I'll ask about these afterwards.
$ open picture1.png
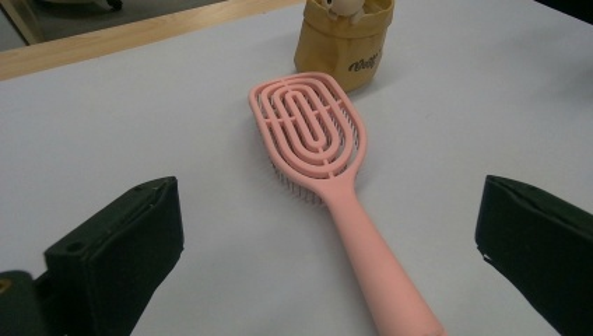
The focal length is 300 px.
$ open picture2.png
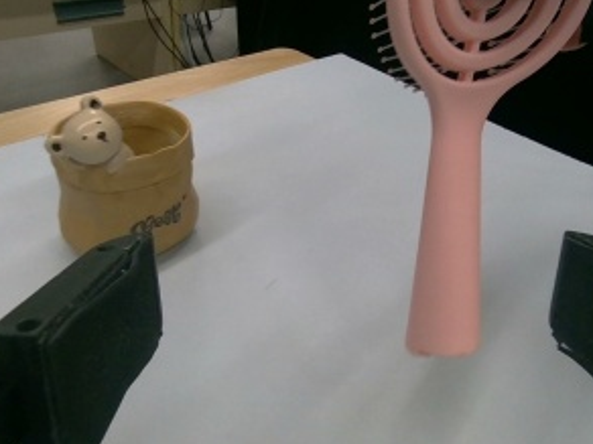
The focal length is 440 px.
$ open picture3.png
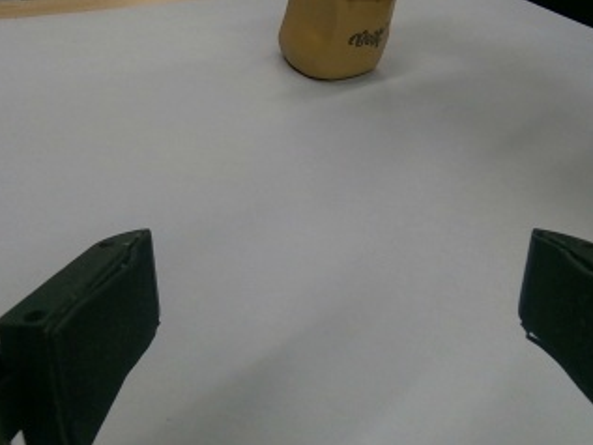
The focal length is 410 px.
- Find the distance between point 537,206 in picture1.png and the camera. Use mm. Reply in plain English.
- 69 mm or so.
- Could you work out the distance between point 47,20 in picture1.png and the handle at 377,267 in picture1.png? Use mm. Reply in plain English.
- Around 1991 mm.
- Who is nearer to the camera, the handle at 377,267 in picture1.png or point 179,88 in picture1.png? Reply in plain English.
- Looks like the handle at 377,267 in picture1.png.
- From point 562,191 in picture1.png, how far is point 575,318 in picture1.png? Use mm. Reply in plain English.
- That's roughly 240 mm.
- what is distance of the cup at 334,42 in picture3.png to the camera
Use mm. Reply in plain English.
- Estimated at 287 mm.
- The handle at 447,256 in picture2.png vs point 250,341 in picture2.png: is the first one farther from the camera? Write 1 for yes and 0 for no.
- 0
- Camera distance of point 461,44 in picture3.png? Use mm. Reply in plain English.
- Its depth is about 408 mm.
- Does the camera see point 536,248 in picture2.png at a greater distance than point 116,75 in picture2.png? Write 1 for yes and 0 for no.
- 0
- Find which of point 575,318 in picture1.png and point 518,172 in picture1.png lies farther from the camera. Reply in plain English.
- Point 518,172 in picture1.png sits farther back.
